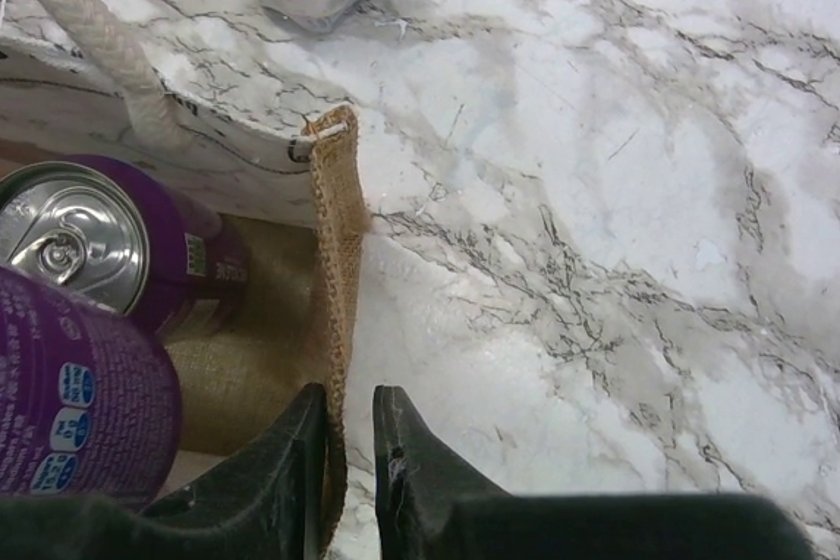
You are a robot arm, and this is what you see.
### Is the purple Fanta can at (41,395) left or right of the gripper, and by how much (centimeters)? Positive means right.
-5.4

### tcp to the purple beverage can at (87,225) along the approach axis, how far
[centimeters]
5.0

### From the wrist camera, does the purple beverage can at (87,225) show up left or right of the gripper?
left

